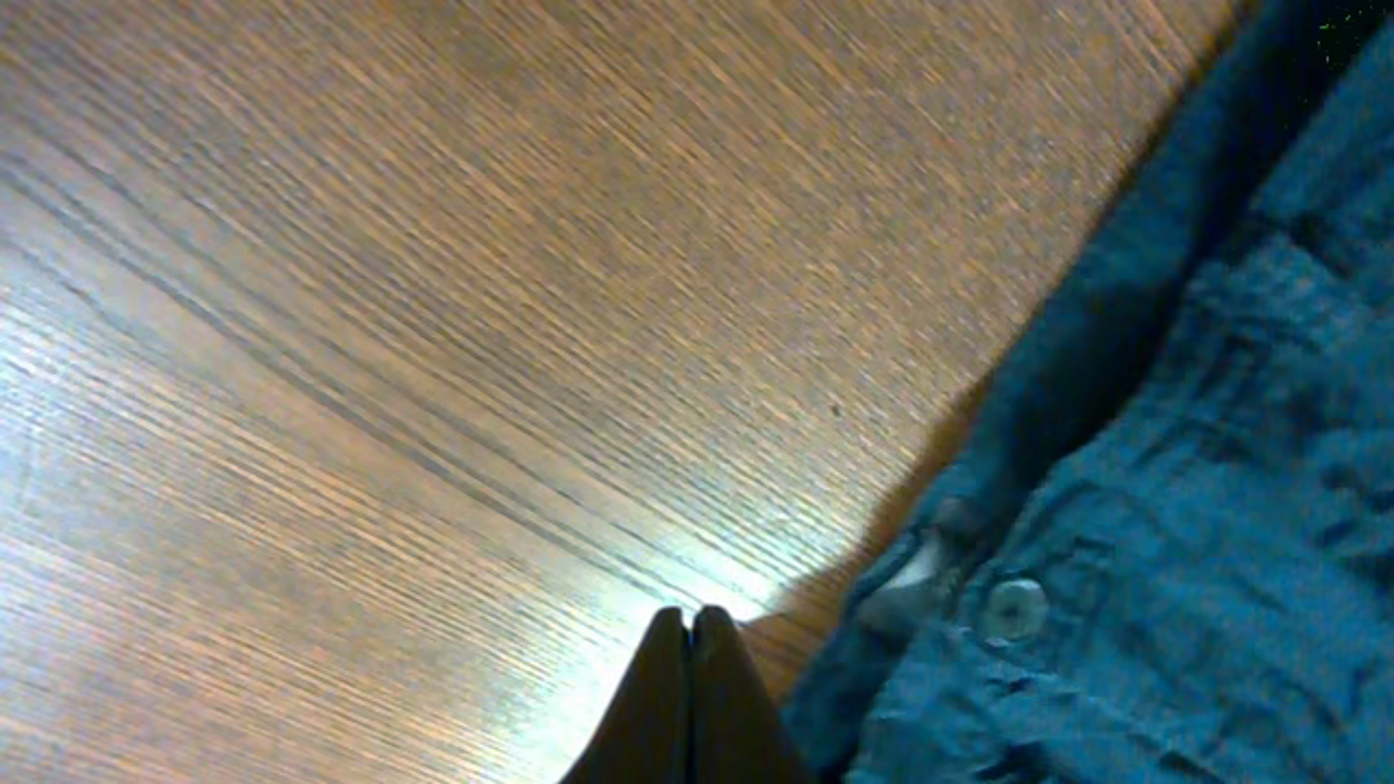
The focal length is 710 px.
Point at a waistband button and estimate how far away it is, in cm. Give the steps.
Position in the image: (1007, 610)
Edges: (979, 618), (1045, 603)
Size in the image = √((1045 − 979)² + (618 − 603)²) = 68 px
Actual size ≈ 1.8 cm
Distance = focal length × actual size ÷ size in the image = 710 × 1.8 ÷ 68 = 18.8 cm
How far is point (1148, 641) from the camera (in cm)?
19.5
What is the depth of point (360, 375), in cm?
14.6
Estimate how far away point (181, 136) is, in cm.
12.6
